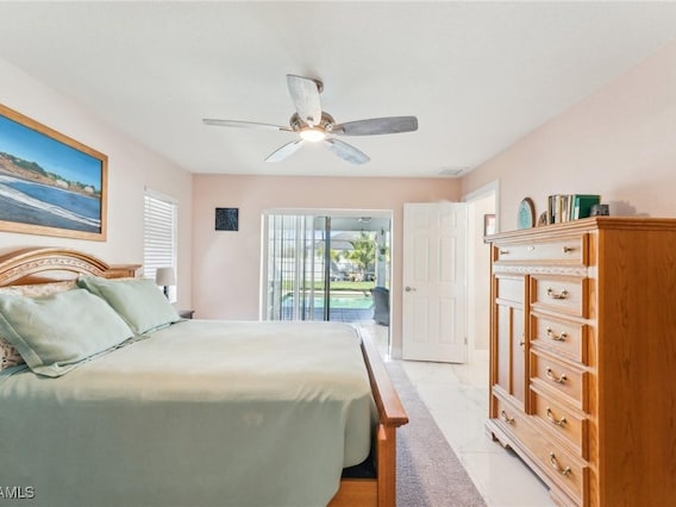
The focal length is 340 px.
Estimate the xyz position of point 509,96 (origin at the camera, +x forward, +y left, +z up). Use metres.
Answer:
(2.33, -1.19, 1.08)

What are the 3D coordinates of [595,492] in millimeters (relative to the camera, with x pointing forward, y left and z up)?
(1569, -1192, -1105)

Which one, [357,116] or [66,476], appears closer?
[66,476]

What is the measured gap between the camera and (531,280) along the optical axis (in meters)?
2.09

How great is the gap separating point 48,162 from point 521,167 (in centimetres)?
379

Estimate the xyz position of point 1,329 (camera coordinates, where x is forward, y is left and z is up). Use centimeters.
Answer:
(150, 153, -34)

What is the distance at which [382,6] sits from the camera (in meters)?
1.50

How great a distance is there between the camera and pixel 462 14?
1546 mm

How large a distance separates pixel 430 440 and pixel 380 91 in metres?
2.53

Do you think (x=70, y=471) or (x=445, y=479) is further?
(x=445, y=479)

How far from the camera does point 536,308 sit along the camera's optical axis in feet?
6.70

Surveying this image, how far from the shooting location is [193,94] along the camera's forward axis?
7.61 feet

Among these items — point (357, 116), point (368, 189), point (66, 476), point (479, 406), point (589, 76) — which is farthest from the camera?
point (368, 189)

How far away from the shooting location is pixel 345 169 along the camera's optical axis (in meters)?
4.25

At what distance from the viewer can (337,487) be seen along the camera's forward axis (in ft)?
4.57

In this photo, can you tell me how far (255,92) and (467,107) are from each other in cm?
154

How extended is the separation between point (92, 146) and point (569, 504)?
3904mm

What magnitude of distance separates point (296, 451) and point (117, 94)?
257 centimetres

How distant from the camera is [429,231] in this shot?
176 inches

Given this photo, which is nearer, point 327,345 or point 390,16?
point 390,16

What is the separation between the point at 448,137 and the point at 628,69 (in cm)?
133

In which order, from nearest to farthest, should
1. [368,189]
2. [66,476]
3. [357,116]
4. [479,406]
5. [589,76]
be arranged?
[66,476] < [589,76] < [357,116] < [479,406] < [368,189]

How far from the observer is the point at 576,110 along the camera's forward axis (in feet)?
7.95
